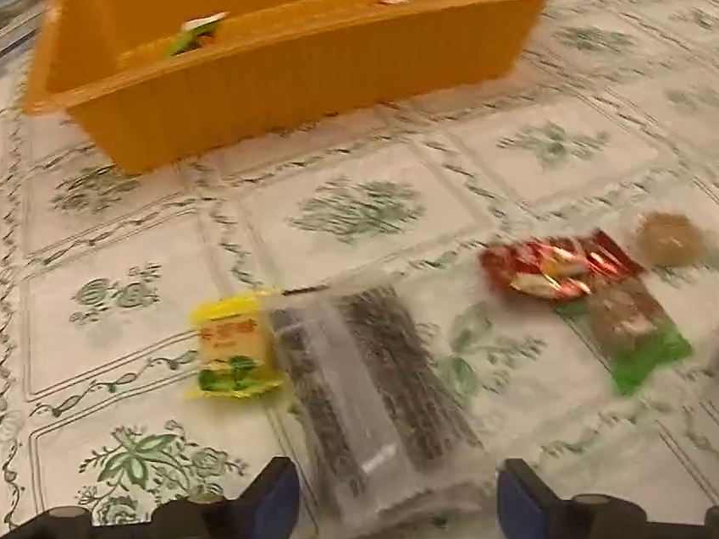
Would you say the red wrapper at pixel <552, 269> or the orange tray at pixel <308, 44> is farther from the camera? I think the orange tray.
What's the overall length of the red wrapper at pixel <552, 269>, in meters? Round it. around 0.05 m
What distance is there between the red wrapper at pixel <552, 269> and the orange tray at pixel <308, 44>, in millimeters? It's about 143 mm.
